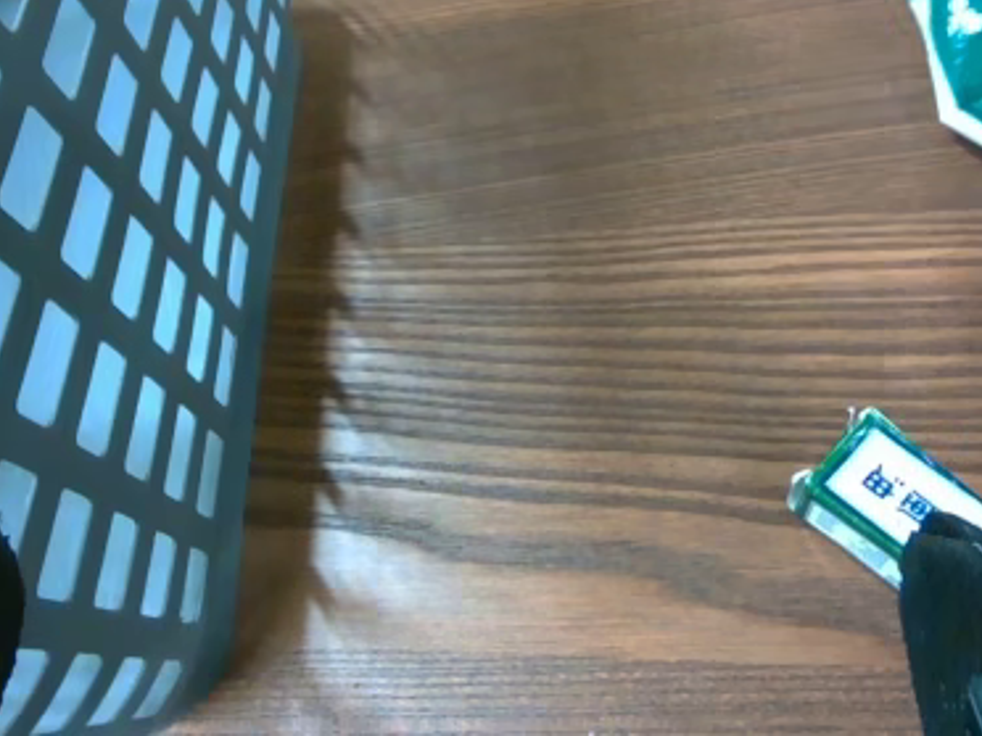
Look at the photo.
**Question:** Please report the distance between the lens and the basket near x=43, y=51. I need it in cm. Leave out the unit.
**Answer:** 19.2

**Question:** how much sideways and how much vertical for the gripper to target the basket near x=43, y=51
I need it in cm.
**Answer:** 9.4 left, 3.0 up

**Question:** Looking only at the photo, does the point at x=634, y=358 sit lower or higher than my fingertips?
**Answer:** higher

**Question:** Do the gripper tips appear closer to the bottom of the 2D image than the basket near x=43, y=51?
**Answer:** yes

